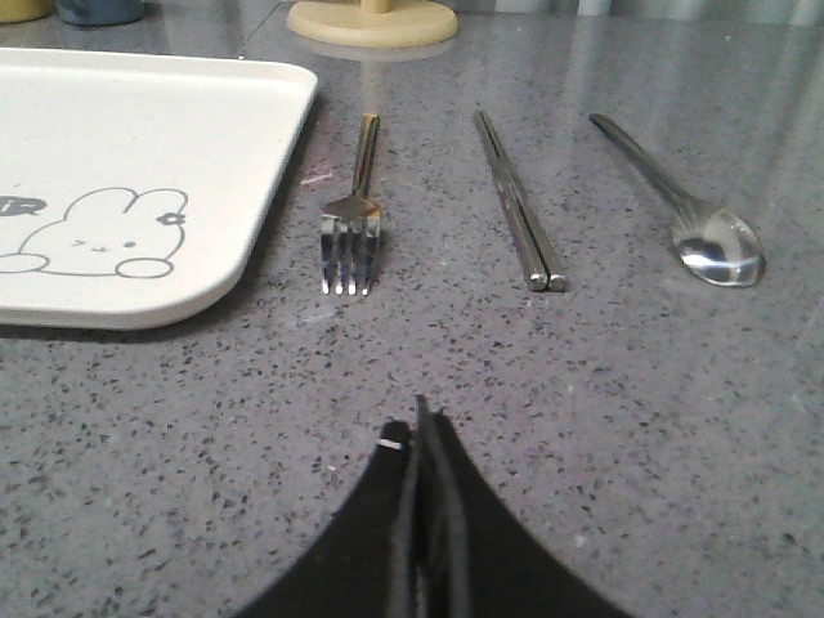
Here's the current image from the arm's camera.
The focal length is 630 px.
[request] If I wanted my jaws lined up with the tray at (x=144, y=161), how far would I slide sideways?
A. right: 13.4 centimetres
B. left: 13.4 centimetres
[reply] B
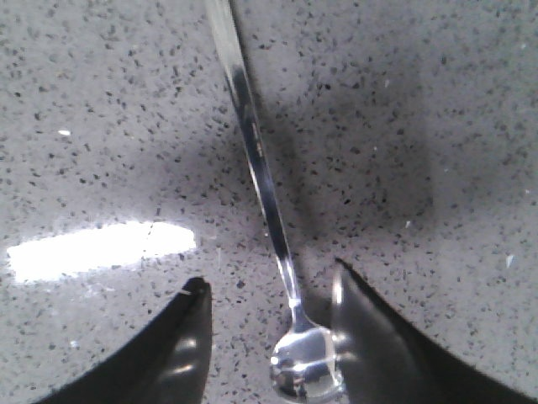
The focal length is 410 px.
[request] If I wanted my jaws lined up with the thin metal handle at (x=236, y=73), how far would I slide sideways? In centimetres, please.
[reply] Left: 1.5 centimetres
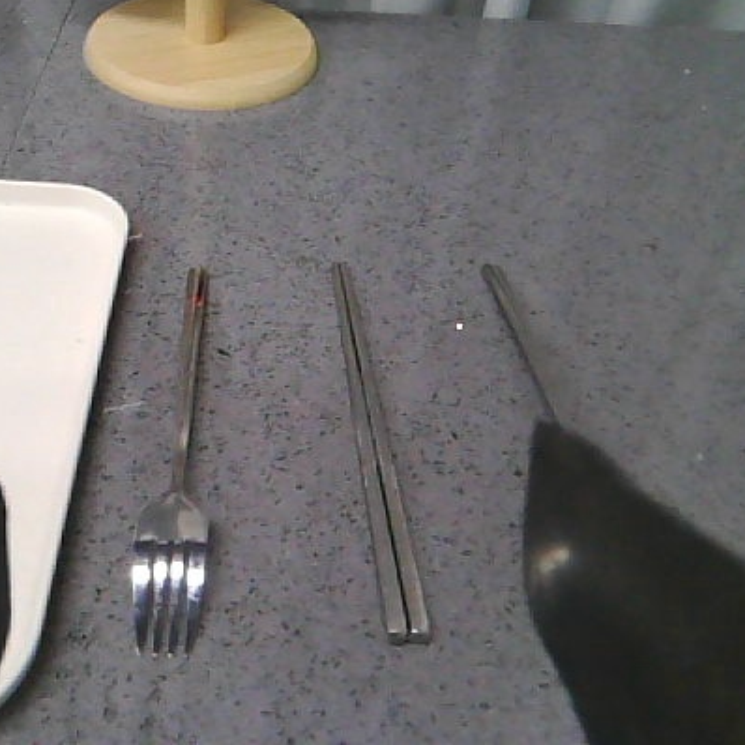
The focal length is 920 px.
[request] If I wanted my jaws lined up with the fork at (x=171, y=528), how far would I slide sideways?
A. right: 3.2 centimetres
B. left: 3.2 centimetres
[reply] B
